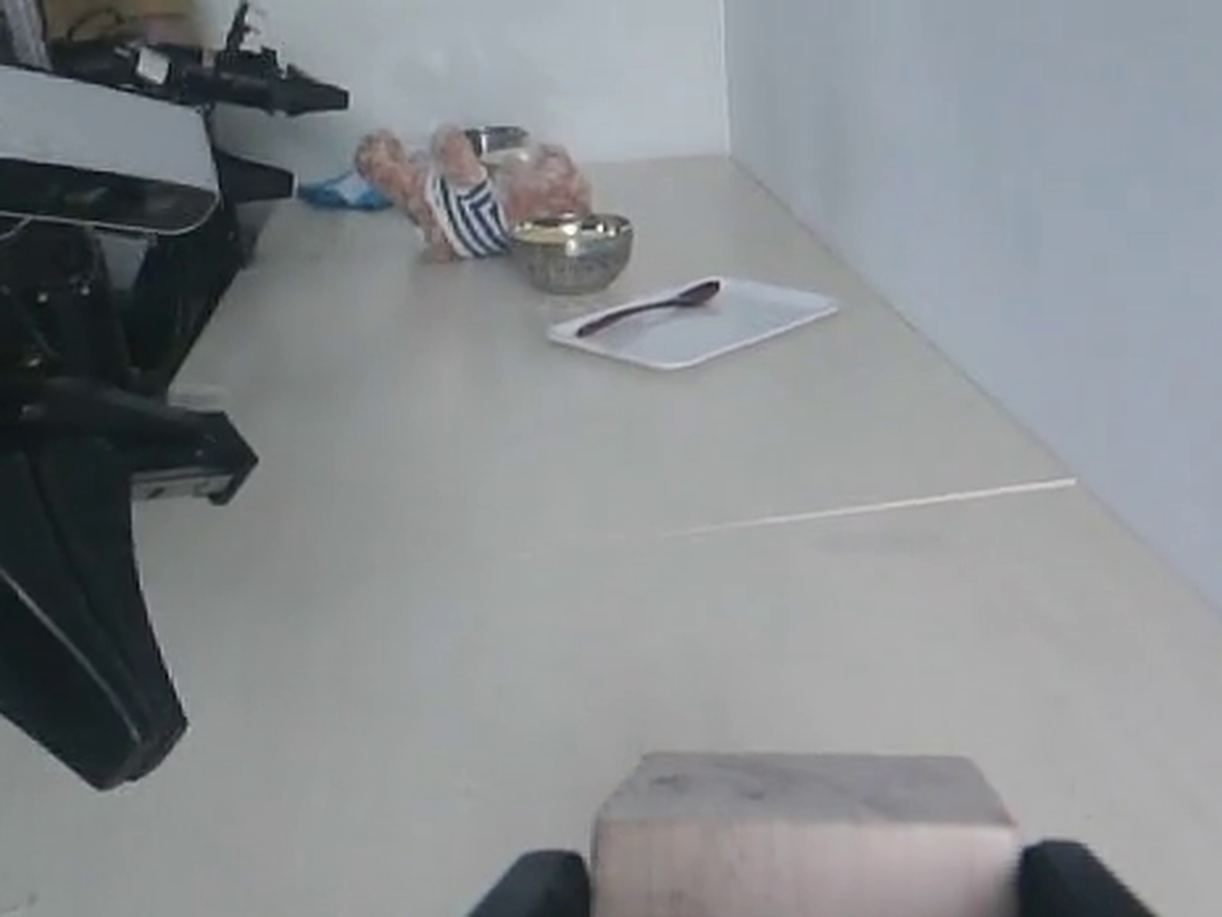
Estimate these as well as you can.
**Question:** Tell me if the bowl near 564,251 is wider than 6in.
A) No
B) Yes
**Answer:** A

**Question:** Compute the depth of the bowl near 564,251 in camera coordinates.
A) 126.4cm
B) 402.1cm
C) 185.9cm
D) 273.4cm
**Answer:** A

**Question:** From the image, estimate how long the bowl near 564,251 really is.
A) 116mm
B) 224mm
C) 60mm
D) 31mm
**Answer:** A

